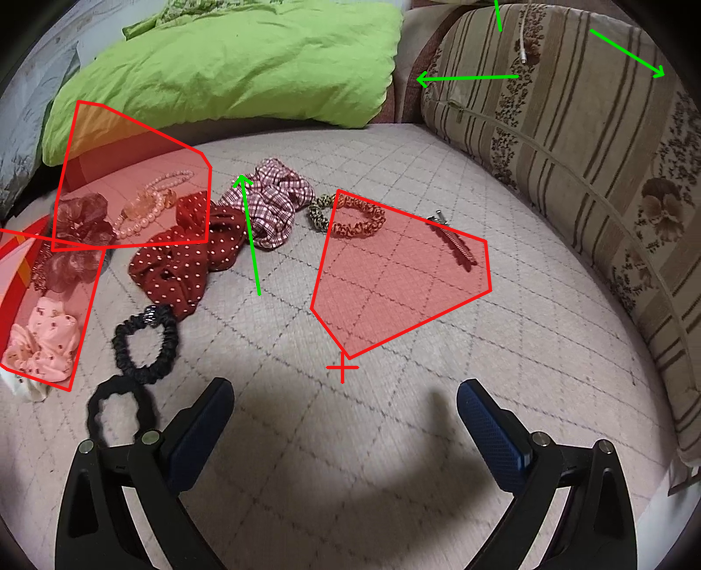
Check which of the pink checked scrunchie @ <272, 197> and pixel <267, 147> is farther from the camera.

pixel <267, 147>

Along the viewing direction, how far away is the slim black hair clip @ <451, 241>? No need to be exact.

0.20 metres

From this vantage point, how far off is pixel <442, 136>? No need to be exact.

0.42 metres

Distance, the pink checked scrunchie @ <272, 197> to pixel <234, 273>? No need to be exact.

0.06 metres

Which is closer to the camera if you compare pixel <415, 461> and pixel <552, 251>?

pixel <415, 461>

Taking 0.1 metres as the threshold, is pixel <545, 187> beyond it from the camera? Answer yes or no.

yes

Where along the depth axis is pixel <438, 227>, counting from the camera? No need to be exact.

0.21 metres

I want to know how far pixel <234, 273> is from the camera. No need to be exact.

0.18 metres

